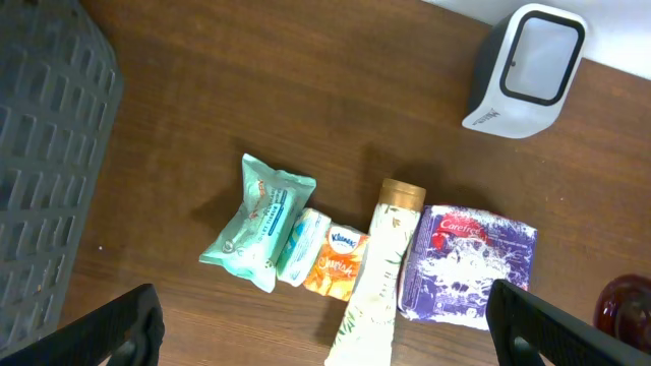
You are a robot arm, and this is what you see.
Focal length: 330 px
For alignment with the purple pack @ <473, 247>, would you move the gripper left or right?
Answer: right
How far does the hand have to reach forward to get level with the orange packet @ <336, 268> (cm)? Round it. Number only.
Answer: 20
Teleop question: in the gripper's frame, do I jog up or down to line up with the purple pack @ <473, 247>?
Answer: down
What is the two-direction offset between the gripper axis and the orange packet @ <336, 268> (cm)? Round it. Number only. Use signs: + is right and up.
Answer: [1, -16]
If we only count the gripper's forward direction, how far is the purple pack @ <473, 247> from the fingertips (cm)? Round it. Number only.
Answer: 20
